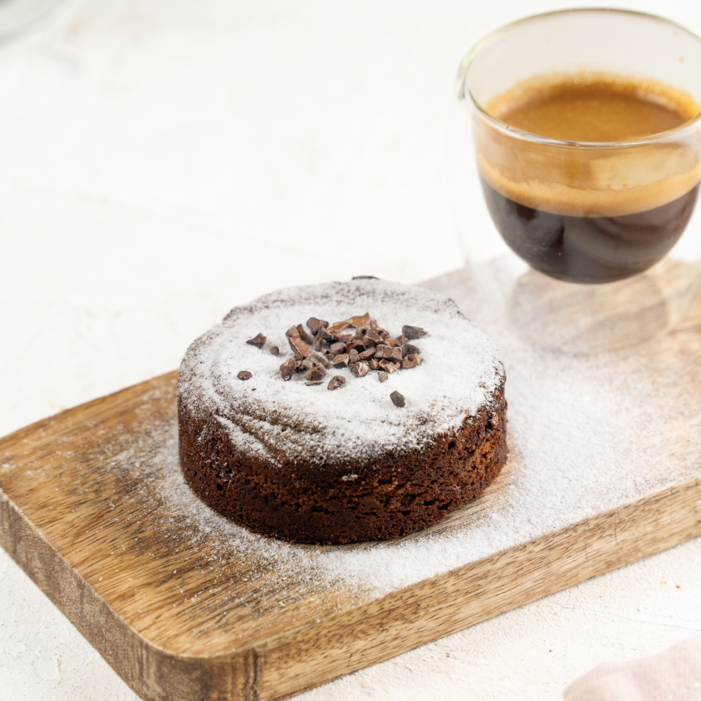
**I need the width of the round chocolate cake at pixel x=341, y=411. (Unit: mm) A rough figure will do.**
84 mm

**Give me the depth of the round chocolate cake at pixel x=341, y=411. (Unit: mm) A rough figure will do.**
351 mm

